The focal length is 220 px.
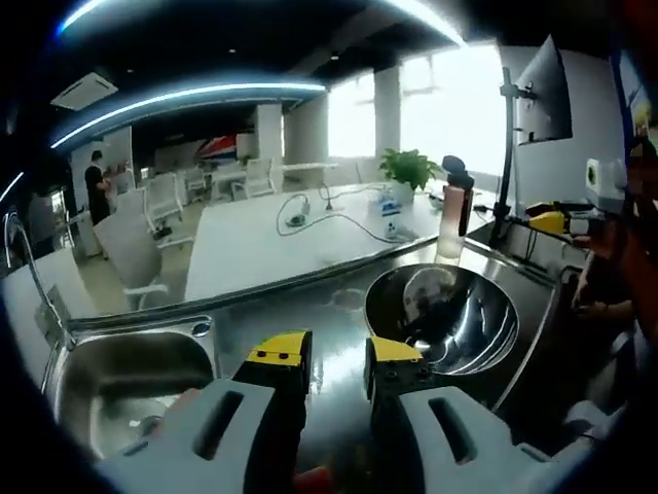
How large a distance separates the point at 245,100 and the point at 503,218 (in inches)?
208.81

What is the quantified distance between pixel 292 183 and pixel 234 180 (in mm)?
1723

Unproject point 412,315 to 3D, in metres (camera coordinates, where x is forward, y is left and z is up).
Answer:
(0.263, -0.101, -0.105)

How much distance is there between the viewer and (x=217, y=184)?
326.5 centimetres

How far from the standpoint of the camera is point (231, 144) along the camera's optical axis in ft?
16.726

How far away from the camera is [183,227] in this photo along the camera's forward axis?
9.657 feet

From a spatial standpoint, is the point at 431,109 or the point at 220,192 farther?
the point at 220,192

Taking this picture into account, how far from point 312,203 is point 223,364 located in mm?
1047

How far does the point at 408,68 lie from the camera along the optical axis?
2662mm

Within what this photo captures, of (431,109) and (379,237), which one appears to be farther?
(431,109)

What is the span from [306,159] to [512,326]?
231.09 inches

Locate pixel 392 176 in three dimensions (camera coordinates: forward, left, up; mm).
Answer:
(1250, -336, 361)

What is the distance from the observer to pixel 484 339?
196 mm

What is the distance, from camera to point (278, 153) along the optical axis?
531.8 cm

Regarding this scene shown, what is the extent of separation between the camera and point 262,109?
15.399 feet

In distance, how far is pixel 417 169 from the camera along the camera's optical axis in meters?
1.140

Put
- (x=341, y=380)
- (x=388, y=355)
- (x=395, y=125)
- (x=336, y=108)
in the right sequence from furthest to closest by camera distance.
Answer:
1. (x=336, y=108)
2. (x=395, y=125)
3. (x=341, y=380)
4. (x=388, y=355)

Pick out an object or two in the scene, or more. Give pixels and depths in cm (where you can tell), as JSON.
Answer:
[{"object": "sink", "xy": [123, 376]}, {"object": "bowl", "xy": [444, 315], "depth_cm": 26.0}, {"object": "steel table", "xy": [307, 309], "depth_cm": 35.8}]
